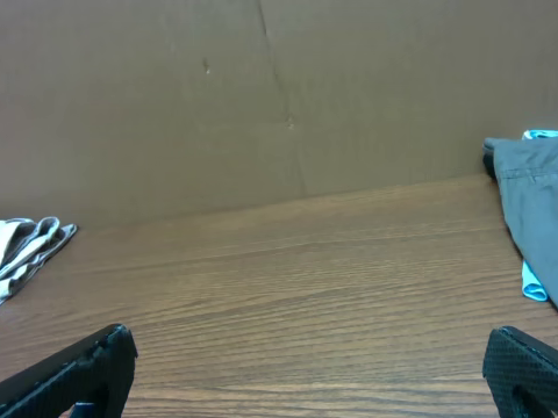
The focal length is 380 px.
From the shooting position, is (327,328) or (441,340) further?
(327,328)

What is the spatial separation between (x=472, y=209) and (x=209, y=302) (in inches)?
14.07

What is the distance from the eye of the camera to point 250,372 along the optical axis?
1.098ft

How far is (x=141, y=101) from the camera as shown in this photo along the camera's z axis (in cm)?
61.0

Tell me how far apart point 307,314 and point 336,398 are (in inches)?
4.11

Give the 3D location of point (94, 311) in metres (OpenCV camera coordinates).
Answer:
(-0.227, 0.128, 0.486)

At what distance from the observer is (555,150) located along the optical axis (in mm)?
453

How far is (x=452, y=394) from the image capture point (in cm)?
26.5

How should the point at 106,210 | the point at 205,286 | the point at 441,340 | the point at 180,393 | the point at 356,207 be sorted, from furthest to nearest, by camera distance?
the point at 106,210 > the point at 356,207 > the point at 205,286 > the point at 180,393 > the point at 441,340

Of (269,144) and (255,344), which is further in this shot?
(269,144)

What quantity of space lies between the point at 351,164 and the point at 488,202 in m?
0.212

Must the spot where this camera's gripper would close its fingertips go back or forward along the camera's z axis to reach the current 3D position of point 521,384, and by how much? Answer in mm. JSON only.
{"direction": "back", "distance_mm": 18}

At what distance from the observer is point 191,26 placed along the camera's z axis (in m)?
0.542

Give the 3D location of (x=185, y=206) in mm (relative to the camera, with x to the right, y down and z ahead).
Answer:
(-166, -5, 694)

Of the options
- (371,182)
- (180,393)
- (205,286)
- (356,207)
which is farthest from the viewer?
(371,182)

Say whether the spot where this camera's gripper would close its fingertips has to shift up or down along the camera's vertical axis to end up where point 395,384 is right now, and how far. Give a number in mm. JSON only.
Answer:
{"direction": "down", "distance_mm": 102}

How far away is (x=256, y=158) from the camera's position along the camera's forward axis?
625mm

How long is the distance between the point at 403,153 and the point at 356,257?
0.719 feet

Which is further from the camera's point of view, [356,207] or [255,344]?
[356,207]

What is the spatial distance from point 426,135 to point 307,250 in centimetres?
26.1

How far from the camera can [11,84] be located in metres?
0.631

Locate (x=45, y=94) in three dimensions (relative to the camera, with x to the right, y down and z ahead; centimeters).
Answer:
(-37.1, -18.3, 63.0)

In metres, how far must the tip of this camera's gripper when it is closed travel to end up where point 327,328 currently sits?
0.279

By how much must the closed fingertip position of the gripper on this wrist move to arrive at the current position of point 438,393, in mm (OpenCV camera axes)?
(111, 102, 174)

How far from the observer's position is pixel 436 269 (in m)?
0.393

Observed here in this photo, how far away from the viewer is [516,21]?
1.560ft

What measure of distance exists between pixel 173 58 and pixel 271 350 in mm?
440
